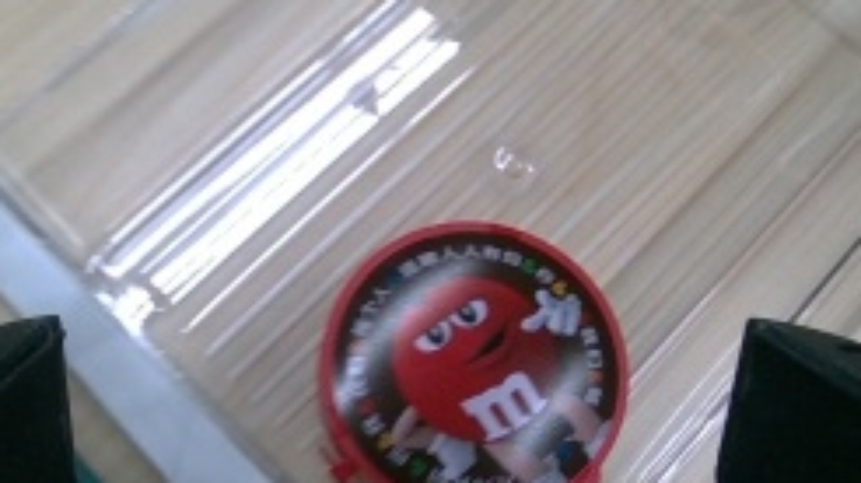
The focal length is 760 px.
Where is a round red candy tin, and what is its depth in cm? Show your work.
Position in the image: (474, 348)
Endpoints: (320, 374), (624, 374)
Size in pixels = 624 - 320 = 304 px
Physical size: about 6.3 cm
Depth = focal length * physical size / size in pixels = 760 * 6.3 / 304 = 15.8 cm
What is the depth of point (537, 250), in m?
0.166
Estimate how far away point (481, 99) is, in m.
0.261
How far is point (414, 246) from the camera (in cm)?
16.4
